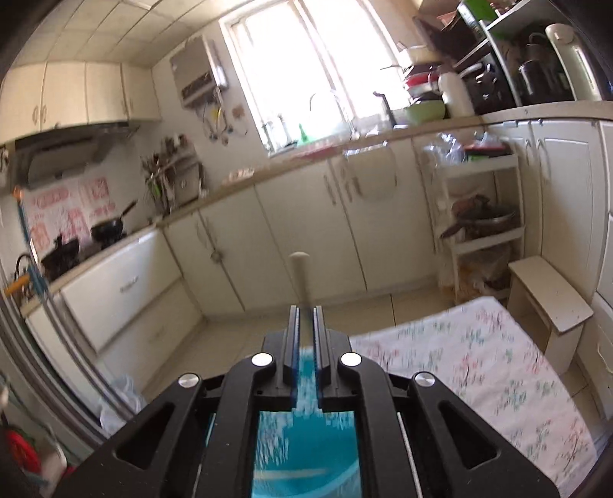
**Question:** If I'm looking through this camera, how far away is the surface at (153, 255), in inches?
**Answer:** 45.7

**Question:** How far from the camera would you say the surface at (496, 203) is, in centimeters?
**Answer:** 76.8

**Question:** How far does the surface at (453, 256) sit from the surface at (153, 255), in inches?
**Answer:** 58.4

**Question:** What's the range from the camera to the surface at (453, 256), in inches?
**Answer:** 29.3

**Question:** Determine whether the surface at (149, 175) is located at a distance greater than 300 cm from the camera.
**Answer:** No

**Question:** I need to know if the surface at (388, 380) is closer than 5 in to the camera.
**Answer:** Yes

